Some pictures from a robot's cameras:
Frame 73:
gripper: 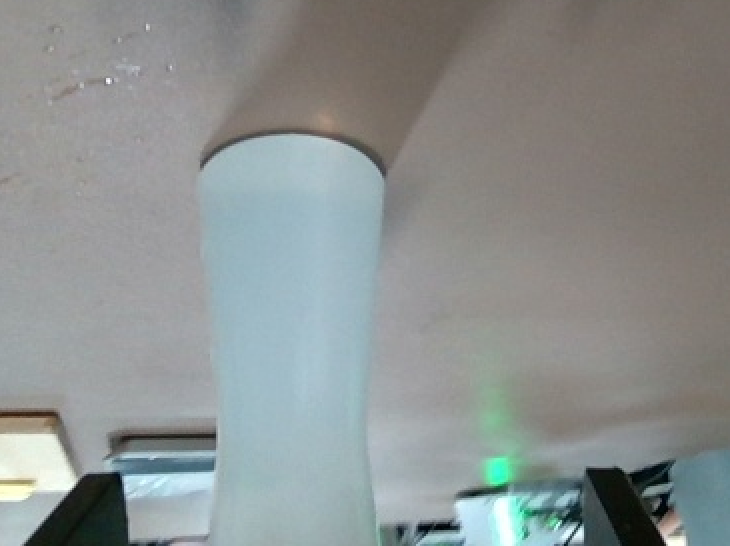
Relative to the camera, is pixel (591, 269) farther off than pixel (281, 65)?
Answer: yes
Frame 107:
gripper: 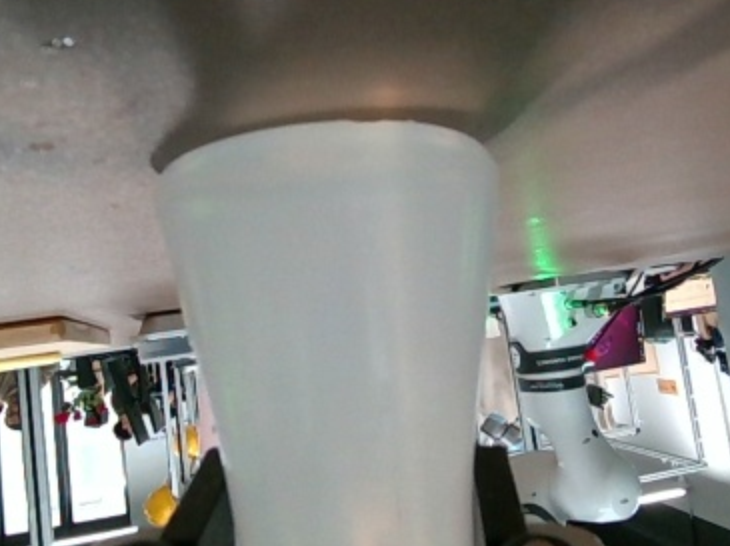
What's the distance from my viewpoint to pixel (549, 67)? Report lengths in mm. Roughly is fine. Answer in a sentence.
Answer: The distance between the lens and pixel (549, 67) is 116 mm.
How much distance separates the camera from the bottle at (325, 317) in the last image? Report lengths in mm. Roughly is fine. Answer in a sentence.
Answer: The depth of the bottle at (325, 317) in the last image is 126 mm.
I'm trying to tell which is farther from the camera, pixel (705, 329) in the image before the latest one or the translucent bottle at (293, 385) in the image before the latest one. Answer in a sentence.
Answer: Comparing how far pixel (705, 329) in the image before the latest one and the translucent bottle at (293, 385) in the image before the latest one are from the camera, the farther is pixel (705, 329) in the image before the latest one.
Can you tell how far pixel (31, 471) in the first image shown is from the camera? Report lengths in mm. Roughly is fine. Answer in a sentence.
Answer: Looking through the camera, pixel (31, 471) in the first image shown is about 792 mm away.
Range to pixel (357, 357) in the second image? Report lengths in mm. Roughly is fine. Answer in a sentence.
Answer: In camera coordinates, pixel (357, 357) in the second image has a depth of 126 mm.
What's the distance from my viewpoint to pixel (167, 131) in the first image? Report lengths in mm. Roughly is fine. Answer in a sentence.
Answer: The depth of pixel (167, 131) in the first image is 266 mm.
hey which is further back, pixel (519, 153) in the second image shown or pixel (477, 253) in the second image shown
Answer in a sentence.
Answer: Of the pair pixel (519, 153) in the second image shown and pixel (477, 253) in the second image shown, the one farther out is pixel (519, 153) in the second image shown.
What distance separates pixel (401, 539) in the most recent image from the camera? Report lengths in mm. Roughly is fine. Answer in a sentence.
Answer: Pixel (401, 539) in the most recent image appears at a camera distance of 132 mm.
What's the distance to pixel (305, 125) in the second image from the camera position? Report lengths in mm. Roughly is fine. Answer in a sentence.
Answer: Pixel (305, 125) in the second image has a depth from the camera of 130 mm.
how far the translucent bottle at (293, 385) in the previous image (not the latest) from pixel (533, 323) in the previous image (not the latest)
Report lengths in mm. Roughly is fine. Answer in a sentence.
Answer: The distance from the translucent bottle at (293, 385) in the previous image (not the latest) to pixel (533, 323) in the previous image (not the latest) is 280 mm.
